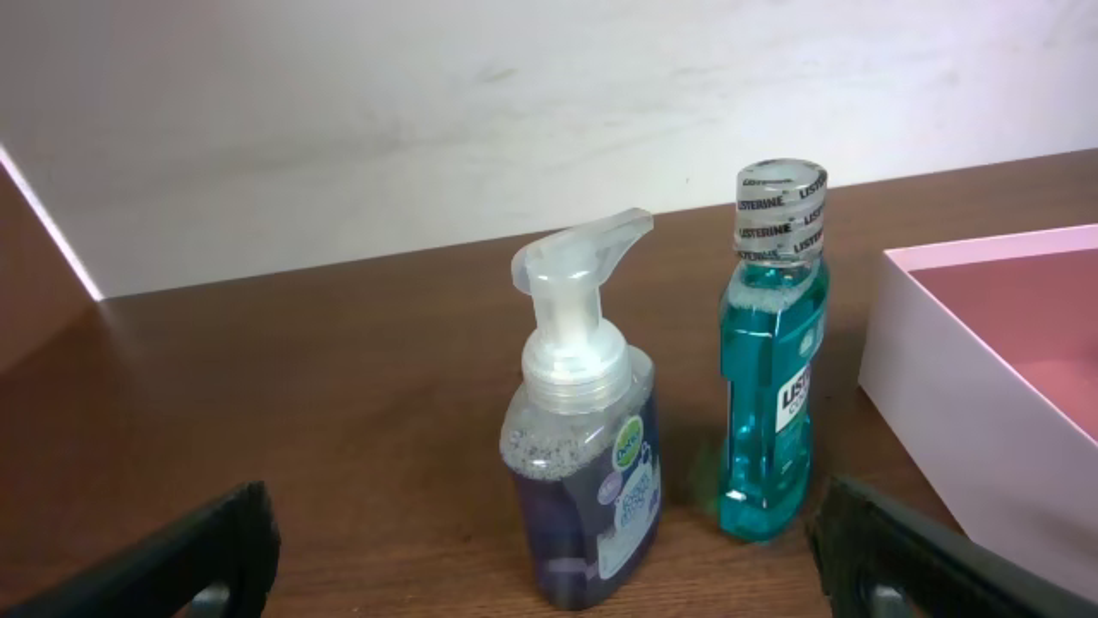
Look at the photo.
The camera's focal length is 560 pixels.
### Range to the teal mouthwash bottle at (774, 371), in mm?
The z-distance from the camera to the teal mouthwash bottle at (774, 371) is 211 mm.

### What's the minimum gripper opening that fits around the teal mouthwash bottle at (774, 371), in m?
To grasp the teal mouthwash bottle at (774, 371), the gripper must open about 0.037 m.

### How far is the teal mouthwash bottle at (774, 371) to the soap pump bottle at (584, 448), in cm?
A straight line from the teal mouthwash bottle at (774, 371) to the soap pump bottle at (584, 448) would be 7.8 cm long.

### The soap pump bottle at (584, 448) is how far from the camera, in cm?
The distance between the lens and the soap pump bottle at (584, 448) is 20.3 cm.

